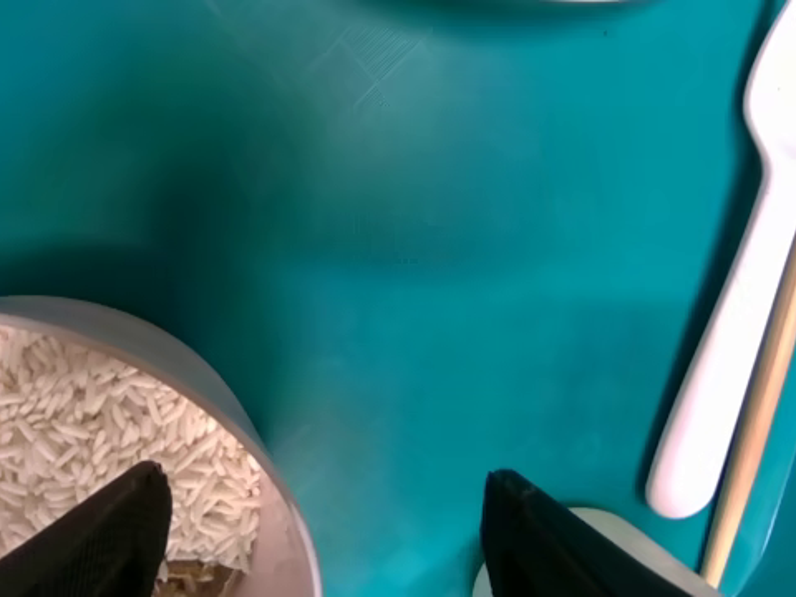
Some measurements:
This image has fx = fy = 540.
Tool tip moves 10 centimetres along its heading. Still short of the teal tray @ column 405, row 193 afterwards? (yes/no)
No.
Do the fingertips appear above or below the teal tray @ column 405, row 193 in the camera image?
Below.
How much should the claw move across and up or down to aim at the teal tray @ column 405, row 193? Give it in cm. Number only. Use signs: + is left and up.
-1.9, 3.8
